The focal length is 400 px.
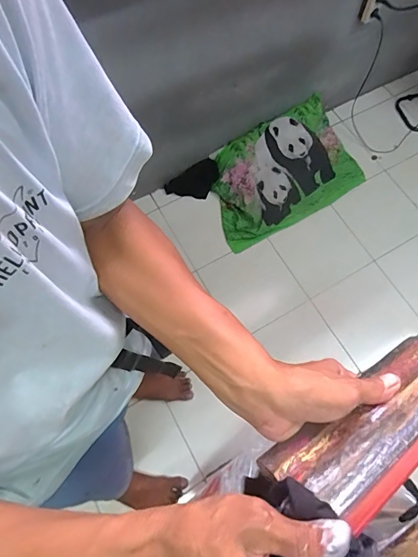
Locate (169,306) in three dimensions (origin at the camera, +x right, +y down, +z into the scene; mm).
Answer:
(-35, 24, 365)

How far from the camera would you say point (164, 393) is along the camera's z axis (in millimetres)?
1297

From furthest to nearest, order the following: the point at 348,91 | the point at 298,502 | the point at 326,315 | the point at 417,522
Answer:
the point at 348,91
the point at 326,315
the point at 417,522
the point at 298,502

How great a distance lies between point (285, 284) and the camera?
1.411 meters

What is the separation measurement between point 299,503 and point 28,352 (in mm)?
224

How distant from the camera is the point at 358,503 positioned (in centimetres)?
27.9

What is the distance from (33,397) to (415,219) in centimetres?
147.0

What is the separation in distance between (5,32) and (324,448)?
1.148ft

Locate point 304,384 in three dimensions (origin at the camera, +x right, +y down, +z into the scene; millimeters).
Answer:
(78, 85, 325)

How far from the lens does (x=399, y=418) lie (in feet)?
1.079

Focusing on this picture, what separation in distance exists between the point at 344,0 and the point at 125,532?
56.16 inches

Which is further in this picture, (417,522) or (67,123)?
(417,522)

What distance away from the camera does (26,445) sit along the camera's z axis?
364 millimetres

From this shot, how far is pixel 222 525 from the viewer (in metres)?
0.254

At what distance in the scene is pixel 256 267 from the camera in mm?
1445

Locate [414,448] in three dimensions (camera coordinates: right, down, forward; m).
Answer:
(0.158, 0.130, 0.306)

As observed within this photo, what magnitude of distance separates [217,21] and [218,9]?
2.5 centimetres

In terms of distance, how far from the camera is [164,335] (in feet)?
1.214

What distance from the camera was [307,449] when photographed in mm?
329

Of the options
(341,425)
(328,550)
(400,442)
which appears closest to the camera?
(328,550)

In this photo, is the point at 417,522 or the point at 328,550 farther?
the point at 417,522

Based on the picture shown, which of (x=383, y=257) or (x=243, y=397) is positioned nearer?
(x=243, y=397)

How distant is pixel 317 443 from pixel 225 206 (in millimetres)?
1210
